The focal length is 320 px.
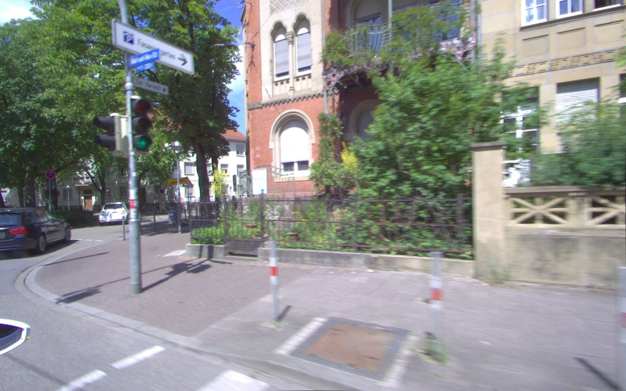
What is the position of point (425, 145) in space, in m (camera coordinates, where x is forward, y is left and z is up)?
(5.54, -1.94, 0.94)

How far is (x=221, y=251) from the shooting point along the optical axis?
7.41m

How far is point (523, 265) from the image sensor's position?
475 centimetres

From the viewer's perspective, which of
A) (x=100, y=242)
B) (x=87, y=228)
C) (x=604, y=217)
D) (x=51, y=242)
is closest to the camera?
(x=604, y=217)

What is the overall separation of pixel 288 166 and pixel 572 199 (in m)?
10.4

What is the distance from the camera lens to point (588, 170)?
14.2 feet

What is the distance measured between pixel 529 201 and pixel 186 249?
26.9ft

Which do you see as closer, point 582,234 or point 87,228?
point 582,234

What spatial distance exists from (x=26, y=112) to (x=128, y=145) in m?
17.9

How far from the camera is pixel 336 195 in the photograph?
1036cm

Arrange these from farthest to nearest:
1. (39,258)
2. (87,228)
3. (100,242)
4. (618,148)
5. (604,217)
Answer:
(87,228) > (100,242) > (39,258) > (604,217) > (618,148)

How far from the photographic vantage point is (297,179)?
13100 millimetres

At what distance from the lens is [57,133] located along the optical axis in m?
19.7

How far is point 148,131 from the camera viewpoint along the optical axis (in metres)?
5.16

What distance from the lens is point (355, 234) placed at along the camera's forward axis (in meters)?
6.33

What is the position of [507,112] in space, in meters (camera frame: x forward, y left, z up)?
(5.63, -3.41, 1.50)

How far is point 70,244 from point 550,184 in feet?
47.3

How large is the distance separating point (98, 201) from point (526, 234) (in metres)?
56.8

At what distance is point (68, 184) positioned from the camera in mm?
49151

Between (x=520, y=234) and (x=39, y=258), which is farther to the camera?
(x=39, y=258)

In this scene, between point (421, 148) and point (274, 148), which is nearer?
point (421, 148)

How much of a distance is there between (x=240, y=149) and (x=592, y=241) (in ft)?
162

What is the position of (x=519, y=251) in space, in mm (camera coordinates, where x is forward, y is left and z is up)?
(4793, -3093, -725)
